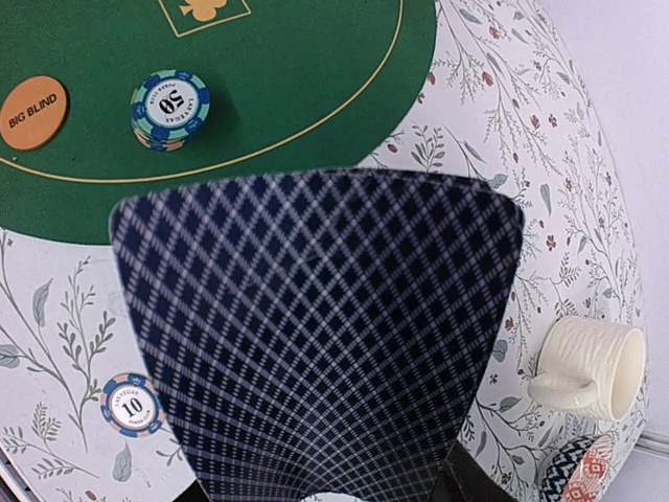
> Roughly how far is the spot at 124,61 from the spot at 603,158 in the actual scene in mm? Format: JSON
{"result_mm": 535}
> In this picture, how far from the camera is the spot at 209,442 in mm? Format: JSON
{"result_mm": 54}
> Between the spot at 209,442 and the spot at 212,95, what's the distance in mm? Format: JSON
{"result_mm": 198}
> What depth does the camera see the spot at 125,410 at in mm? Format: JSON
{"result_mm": 166}
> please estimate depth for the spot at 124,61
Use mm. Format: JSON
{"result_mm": 174}
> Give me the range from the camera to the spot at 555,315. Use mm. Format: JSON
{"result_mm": 309}
